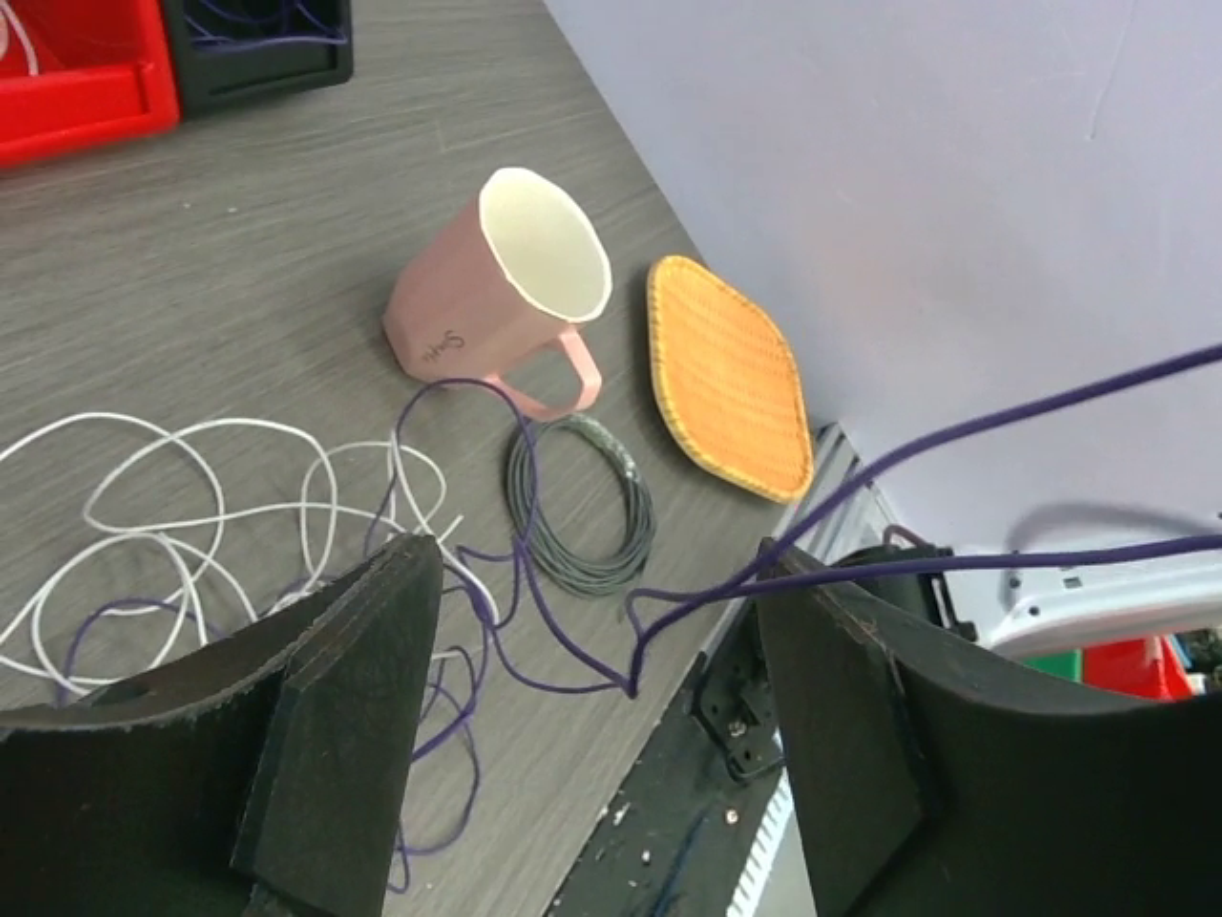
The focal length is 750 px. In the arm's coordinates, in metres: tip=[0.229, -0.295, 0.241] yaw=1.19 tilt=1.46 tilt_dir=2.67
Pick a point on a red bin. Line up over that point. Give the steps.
Red bin: at (100, 86)
Where the gripper would land: (211, 731)
Gap right in the picture ≈ -0.123 m
Gap up in the picture ≈ 0.231 m
Picture right, in the arm's axes = (cos(yaw), sin(yaw)) = (cos(1.19), sin(1.19)) = (0.372, 0.928)
Picture up, in the arm's axes = (-sin(yaw), cos(yaw)) = (-0.928, 0.372)
Move = gap right × picture right + gap up × picture up = -0.123 × (0.372, 0.928) + 0.231 × (-0.928, 0.372) = (-0.260, -0.028) m
New position = tip + move = (0.229, -0.295) + (-0.260, -0.028) = (-0.031, -0.323) m
Distance to move = √((-0.260)² + (-0.028)²) = 0.262 m
Already lined up (within 0.02 m)? 0.262 ≥ 0.02, so no
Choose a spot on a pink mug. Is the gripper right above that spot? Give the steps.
Pink mug: at (503, 287)
Where the gripper would land: (211, 731)
Gap right in the picture ≈ 0.042 m
Gap up in the picture ≈ 0.183 m
Picture right, in the arm's axes = (cos(yaw), sin(yaw)) = (cos(1.19), sin(1.19)) = (0.372, 0.928)
Picture up, in the arm's axes = (-sin(yaw), cos(yaw)) = (-0.928, 0.372)
Move = gap right × picture right + gap up × picture up = 0.042 × (0.372, 0.928) + 0.183 × (-0.928, 0.372) = (-0.154, 0.107) m
New position = tip + move = (0.229, -0.295) + (-0.154, 0.107) = (0.075, -0.188) m
Distance to move = √((-0.154)² + 0.107²) = 0.188 m
Lined up (within 0.02 m)? 0.188 ≥ 0.02, so no
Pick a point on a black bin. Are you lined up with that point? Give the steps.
Black bin: at (239, 52)
Where the gripper would land: (211, 731)
Gap right in the picture ≈ -0.085 m (as if seen from straight overhead; perspective puts the point's pixel right of the landing spot)
Gap up in the picture ≈ 0.292 m
Picture right, in the arm's axes = (cos(yaw), sin(yaw)) = (cos(1.19), sin(1.19)) = (0.372, 0.928)
Picture up, in the arm's axes = (-sin(yaw), cos(yaw)) = (-0.928, 0.372)
Move = gap right × picture right + gap up × picture up = -0.085 × (0.372, 0.928) + 0.292 × (-0.928, 0.372) = (-0.303, 0.030) m
New position = tip + move = (0.229, -0.295) + (-0.303, 0.030) = (-0.074, -0.265) m
Distance to move = √((-0.303)² + 0.030²) = 0.304 m
Lined up (within 0.02 m)? 0.304 ≥ 0.02, so no
